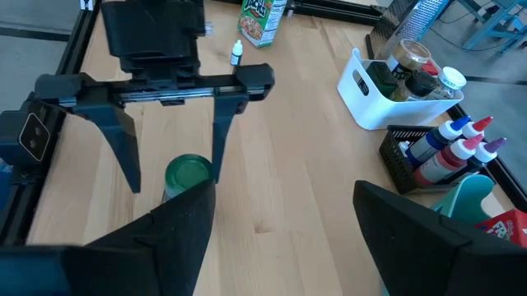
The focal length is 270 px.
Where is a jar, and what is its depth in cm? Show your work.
Location: (416, 87)
Edge pixels: (399, 101), (429, 75)
Apparent size = sqrt((429 - 399)^2 + (101 - 75)^2) = 40 px
Physical size ≈ 6.4 cm
Depth = focal length * physical size / apparent size = 270 * 6.4 / 40 = 43.2 cm
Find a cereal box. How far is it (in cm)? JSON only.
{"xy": [260, 16], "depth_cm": 50.7}
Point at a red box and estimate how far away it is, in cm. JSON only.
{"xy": [506, 226], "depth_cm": 29.1}
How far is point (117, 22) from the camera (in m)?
0.166
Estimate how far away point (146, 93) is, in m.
0.223
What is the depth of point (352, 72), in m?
0.479
